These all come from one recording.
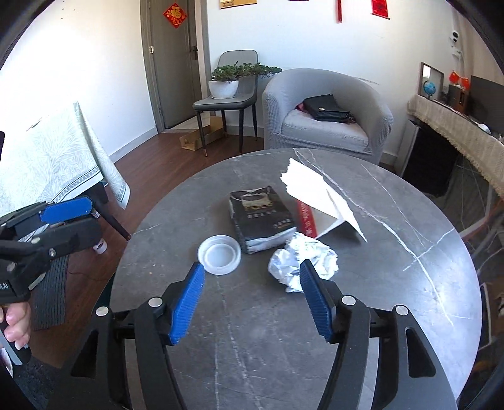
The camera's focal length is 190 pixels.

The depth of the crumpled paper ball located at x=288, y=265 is fifteen centimetres.
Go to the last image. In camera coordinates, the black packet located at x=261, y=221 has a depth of nineteen centimetres.
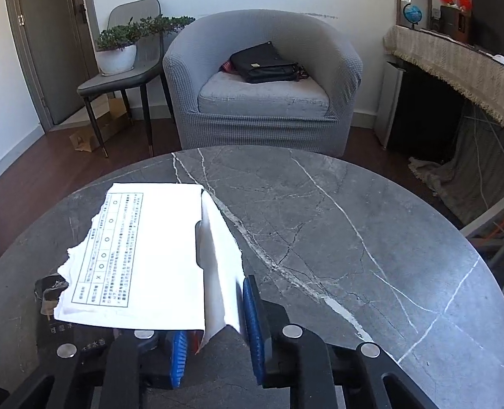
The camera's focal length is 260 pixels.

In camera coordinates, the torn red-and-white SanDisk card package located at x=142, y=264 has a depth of nine centimetres.
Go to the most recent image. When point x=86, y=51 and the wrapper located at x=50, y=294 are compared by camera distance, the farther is point x=86, y=51.
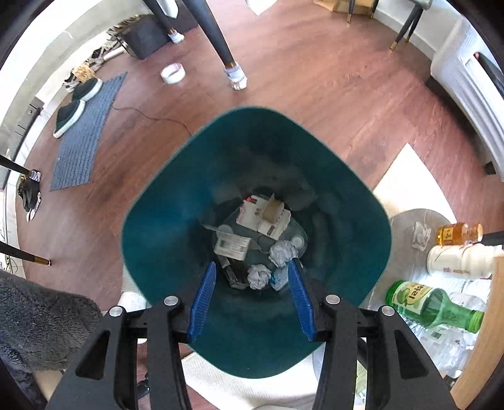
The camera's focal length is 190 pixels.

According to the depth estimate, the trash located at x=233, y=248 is thirty-eight centimetres from the camera.
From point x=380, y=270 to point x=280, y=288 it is twenty-five centimetres.
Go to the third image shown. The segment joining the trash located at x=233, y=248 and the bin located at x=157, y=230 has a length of eighteen centimetres.
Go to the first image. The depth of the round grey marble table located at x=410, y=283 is fourteen centimetres.
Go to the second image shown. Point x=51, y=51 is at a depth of one hundred forty-eight centimetres.
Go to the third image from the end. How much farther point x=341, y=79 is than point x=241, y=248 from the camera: eighty-four centimetres.
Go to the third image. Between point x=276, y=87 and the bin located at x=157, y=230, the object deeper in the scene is point x=276, y=87.
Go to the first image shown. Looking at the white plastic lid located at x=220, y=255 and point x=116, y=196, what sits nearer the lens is the white plastic lid located at x=220, y=255.
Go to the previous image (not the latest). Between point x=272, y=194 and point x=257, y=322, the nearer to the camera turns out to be point x=257, y=322.
